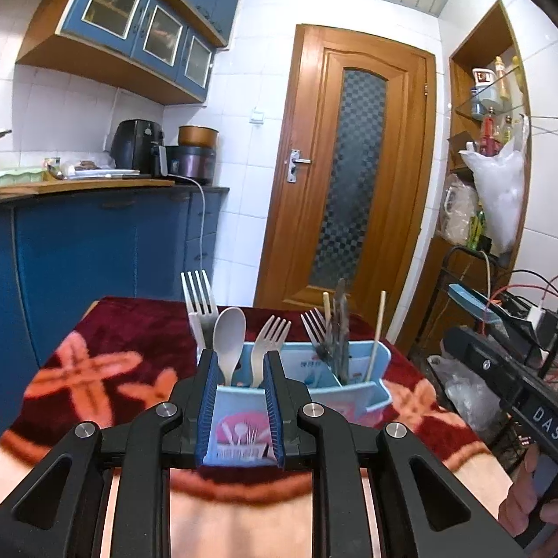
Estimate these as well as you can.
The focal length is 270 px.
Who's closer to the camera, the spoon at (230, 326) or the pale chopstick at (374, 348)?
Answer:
spoon
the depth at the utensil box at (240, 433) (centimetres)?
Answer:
19.7
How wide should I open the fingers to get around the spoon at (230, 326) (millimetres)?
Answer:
26
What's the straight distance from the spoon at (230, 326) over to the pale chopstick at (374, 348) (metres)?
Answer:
0.161
